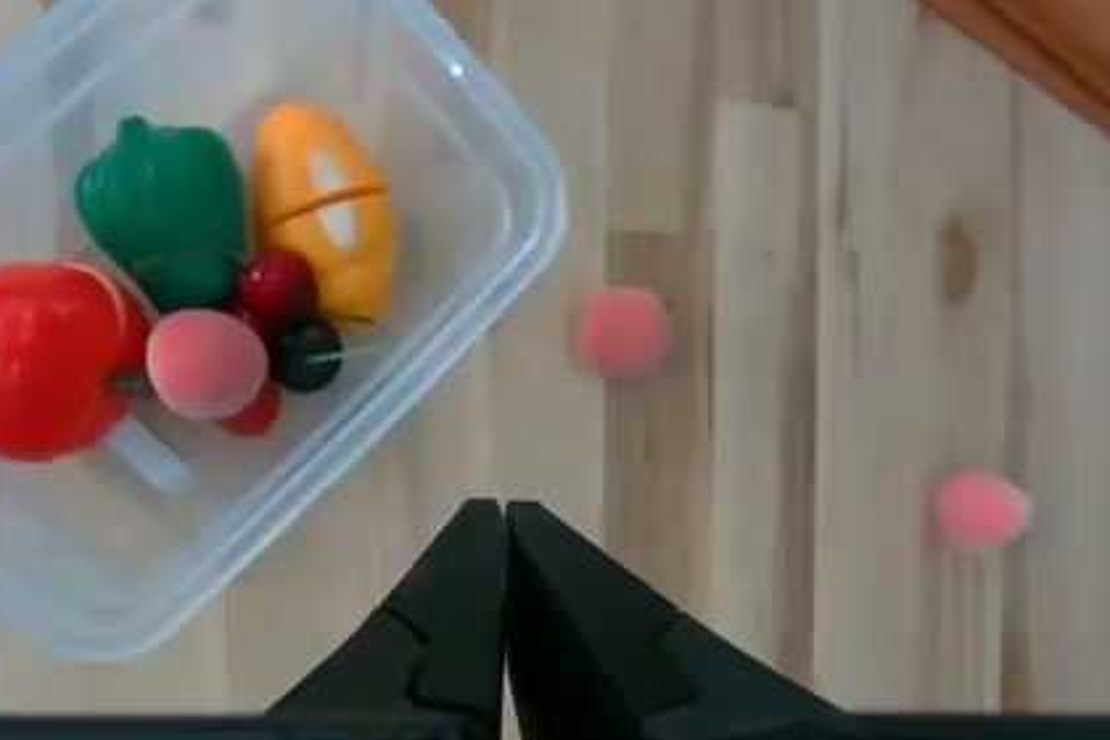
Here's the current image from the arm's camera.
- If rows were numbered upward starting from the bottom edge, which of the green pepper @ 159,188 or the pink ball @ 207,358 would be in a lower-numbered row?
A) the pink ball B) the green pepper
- A
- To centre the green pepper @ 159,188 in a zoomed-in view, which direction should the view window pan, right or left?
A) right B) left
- B
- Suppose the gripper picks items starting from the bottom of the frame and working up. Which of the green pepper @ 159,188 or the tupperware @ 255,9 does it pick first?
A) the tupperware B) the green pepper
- B
